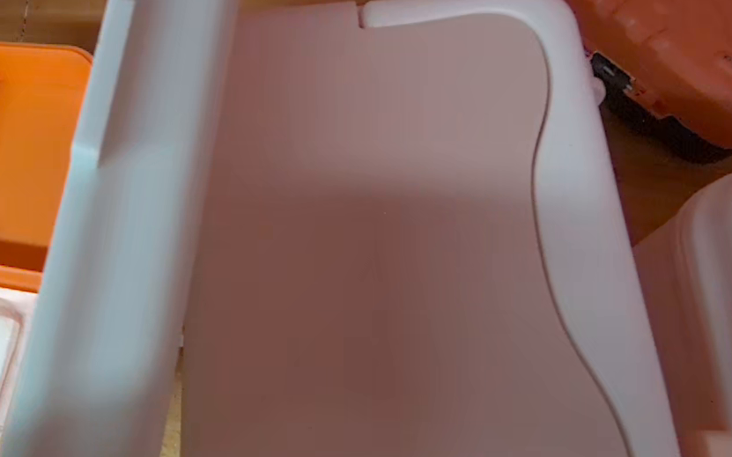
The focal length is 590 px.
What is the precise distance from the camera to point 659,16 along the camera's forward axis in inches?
15.01

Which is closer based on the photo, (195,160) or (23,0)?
(195,160)

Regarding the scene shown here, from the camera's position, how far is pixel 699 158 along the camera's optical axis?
40.0 cm

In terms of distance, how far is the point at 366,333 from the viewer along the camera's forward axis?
20.9 cm

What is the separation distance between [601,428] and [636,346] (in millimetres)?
27

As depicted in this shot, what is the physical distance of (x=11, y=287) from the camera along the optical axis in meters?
0.242

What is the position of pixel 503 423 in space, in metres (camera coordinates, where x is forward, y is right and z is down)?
(0.203, 0.038, 0.056)

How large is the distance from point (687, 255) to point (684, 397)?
4.5cm

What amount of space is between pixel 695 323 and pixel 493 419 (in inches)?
3.24

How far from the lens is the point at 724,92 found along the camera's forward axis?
1.200 feet

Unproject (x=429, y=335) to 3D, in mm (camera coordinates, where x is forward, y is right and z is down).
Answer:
(211, 18, 33)

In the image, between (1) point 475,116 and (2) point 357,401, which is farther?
(1) point 475,116

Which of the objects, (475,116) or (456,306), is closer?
(456,306)

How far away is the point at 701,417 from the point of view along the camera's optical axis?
23.6cm

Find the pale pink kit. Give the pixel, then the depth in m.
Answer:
[381, 284], 0.216 m

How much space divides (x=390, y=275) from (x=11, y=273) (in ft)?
0.564

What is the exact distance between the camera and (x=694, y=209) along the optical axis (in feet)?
0.820

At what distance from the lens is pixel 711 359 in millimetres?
233
